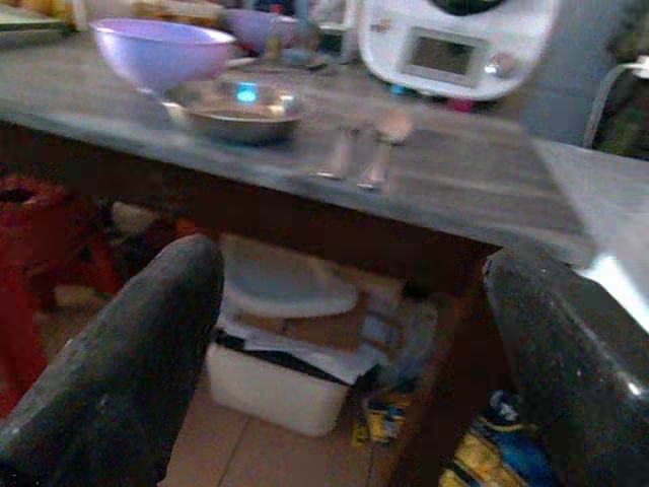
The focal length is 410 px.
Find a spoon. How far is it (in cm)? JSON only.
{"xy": [395, 126], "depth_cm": 48.8}
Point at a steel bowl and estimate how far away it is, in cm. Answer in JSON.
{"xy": [248, 109], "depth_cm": 44.5}
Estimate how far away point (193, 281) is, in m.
0.08
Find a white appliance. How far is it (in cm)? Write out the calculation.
Position in the image: (431, 51)
Opposite edges: (361, 50), (544, 50)
Size in pixels = 544 - 361 = 183 px
Real size: about 28.6 cm
Distance from the camera = focal length * real size / size in pixels = 410 * 28.6 / 183 = 64.1 cm
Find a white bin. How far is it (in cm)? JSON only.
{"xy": [302, 403], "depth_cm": 82.1}
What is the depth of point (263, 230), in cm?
38.1
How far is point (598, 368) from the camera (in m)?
0.06
